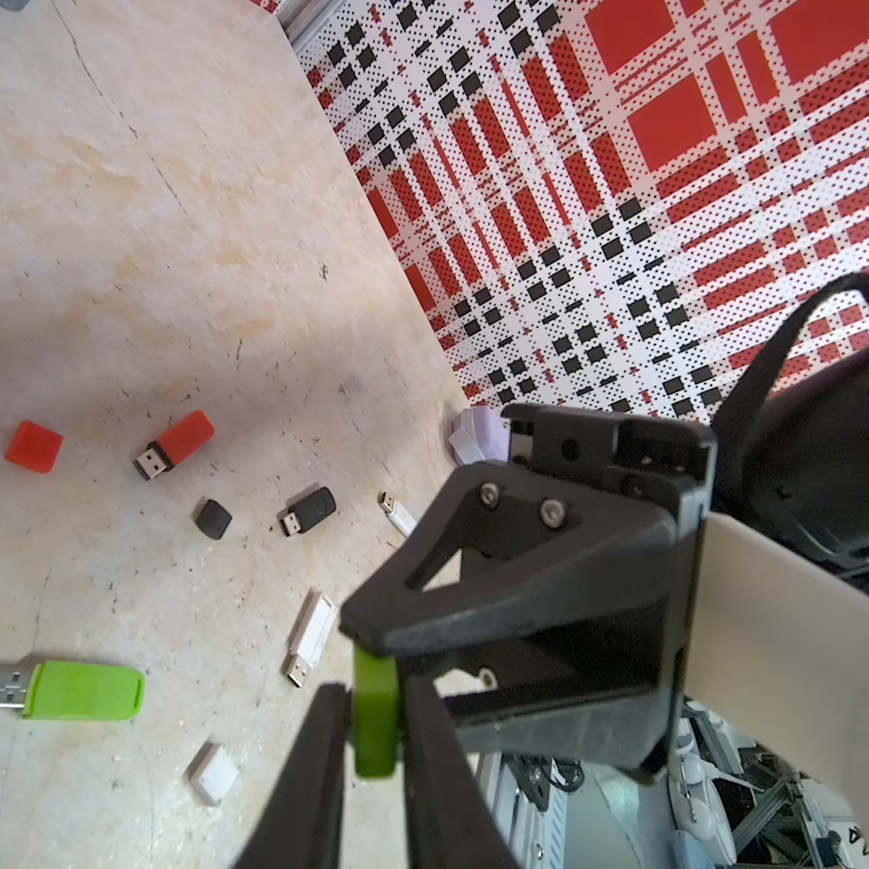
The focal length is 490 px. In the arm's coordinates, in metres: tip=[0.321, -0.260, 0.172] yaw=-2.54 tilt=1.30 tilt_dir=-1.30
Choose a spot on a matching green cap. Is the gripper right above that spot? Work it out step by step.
Matching green cap: pixel (376, 716)
Going straight down, the gripper lands at: (373, 705)
Offset right in the image ≈ -0.002 m
Offset up in the image ≈ -0.003 m
Image right, in the arm's axes = (cos(yaw), sin(yaw)) = (cos(-2.54), sin(-2.54)) = (-0.824, -0.566)
Image up, in the arm's axes = (-sin(yaw), cos(yaw)) = (0.566, -0.824)
Move = offset right × image right + offset up × image up = -0.002 × (-0.824, -0.566) + (-0.003) × (0.566, -0.824) = (0.000, 0.004) m
Goal = tip + move = (0.321, -0.260) + (0.000, 0.004) = (0.321, -0.256) m
Length of the move = √(0.000² + 0.004²) = 0.004 m
Lined up (within 0.02 m)? 0.004 < 0.02, so yes
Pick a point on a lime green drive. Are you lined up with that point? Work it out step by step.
Lime green drive: pixel (81, 690)
Going straight down, the gripper lands at: (373, 705)
Offset right in the image ≈ 0.006 m (measured parallel to the ground, though from here the point appears left of the landing spot)
Offset up in the image ≈ 0.025 m
Image right, in the arm's axes = (cos(yaw), sin(yaw)) = (cos(-2.54), sin(-2.54)) = (-0.824, -0.566)
Image up, in the arm's axes = (-sin(yaw), cos(yaw)) = (0.566, -0.824)
Move = offset right × image right + offset up × image up = 0.006 × (-0.824, -0.566) + 0.025 × (0.566, -0.824) = (0.009, -0.024) m
Goal = tip + move = (0.321, -0.260) + (0.009, -0.024) = (0.330, -0.284) m
Length of the move = √(0.009² + (-0.024)²) = 0.026 m
Lined up (within 0.02 m)? 0.026 ≥ 0.02, so no
